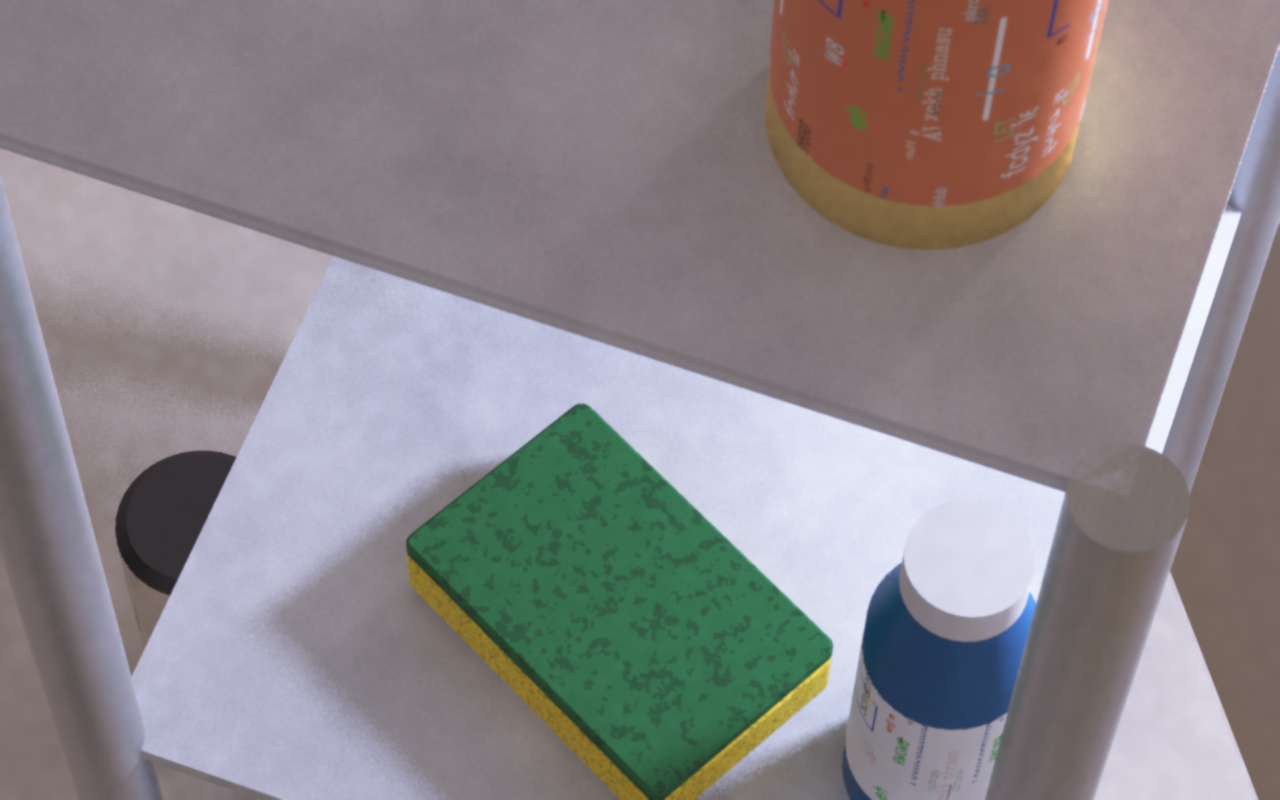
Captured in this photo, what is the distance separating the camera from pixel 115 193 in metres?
1.336

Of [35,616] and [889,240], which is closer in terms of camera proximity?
[889,240]

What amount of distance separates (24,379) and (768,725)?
25.1 centimetres

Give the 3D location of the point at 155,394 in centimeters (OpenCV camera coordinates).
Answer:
(-17.9, -0.2, 129.3)

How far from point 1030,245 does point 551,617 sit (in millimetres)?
283

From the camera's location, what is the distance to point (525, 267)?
64.0 cm

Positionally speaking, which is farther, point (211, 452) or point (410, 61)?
point (211, 452)

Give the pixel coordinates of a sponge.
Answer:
(618,611)

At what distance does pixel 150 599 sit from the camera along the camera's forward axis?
1.120 meters

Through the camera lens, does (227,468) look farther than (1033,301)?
Yes

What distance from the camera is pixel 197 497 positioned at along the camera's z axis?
1122 millimetres

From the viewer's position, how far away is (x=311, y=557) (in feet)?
3.060

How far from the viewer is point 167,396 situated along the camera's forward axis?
1.293 m

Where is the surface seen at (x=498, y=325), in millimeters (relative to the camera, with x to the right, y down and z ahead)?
(-39, -21, 969)

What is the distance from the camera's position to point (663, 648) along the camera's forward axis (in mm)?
894

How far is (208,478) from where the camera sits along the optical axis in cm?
112.5

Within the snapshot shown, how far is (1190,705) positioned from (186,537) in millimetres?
366

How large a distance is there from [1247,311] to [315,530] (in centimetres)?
29.5
